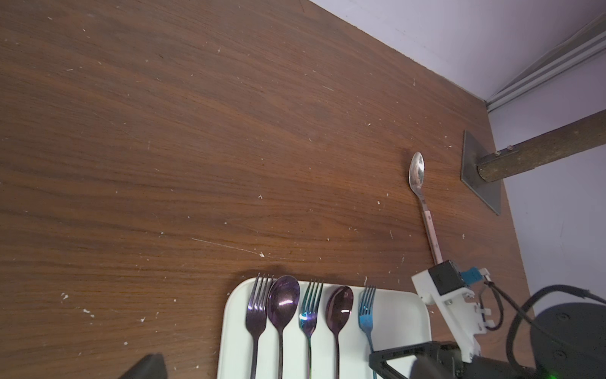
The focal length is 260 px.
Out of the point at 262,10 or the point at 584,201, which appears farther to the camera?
the point at 584,201

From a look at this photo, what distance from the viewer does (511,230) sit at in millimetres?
710

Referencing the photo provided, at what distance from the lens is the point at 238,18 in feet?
1.421

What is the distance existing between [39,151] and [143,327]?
0.602 ft

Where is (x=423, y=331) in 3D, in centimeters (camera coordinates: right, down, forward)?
(18.7, 20.8, 39.9)

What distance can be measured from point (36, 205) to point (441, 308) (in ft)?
1.337

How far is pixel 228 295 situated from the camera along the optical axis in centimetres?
27.2

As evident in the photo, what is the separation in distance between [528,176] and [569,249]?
0.195 meters

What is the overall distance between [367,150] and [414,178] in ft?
0.340

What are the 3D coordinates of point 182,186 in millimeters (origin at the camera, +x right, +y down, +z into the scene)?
(-140, -2, 286)

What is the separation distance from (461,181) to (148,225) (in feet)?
2.163

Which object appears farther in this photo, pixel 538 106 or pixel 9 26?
pixel 538 106

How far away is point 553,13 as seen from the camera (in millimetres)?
655

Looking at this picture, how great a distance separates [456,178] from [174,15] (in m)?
0.637

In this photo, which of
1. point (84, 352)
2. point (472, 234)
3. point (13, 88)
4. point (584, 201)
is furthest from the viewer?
point (584, 201)

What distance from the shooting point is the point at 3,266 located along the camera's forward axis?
7.34 inches

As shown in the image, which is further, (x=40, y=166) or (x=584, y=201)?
(x=584, y=201)

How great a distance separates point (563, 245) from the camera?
656 mm

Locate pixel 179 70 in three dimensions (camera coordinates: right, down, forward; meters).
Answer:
(-0.166, -0.147, 0.341)

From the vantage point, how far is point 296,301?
292 millimetres

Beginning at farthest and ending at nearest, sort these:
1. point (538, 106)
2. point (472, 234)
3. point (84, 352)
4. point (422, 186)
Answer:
point (538, 106) > point (472, 234) > point (422, 186) > point (84, 352)

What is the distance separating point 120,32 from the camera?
316 mm

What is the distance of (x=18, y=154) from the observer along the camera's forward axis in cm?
21.7
